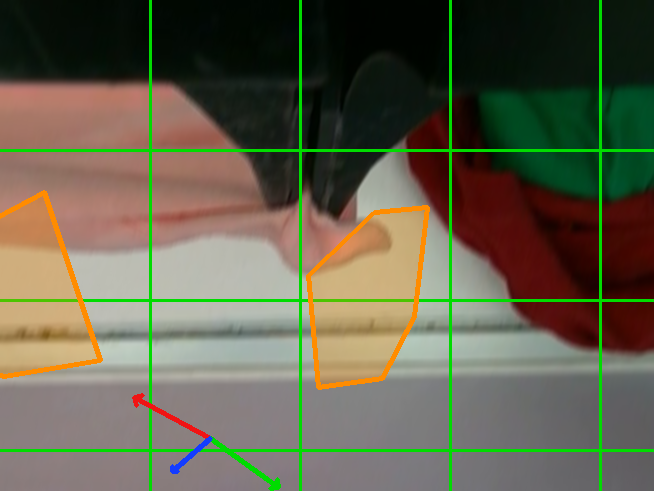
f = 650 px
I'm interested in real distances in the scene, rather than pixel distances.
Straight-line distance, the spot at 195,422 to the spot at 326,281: 114 mm.
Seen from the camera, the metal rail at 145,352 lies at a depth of 415 mm.
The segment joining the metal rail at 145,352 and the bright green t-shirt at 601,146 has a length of 290 mm.
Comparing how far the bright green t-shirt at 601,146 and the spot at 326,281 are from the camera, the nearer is the bright green t-shirt at 601,146.
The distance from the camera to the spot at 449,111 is 325 mm.
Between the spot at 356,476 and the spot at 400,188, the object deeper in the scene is the spot at 400,188.
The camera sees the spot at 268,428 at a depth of 356 mm.
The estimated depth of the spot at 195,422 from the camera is 364 mm.
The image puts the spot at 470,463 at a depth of 322 mm.
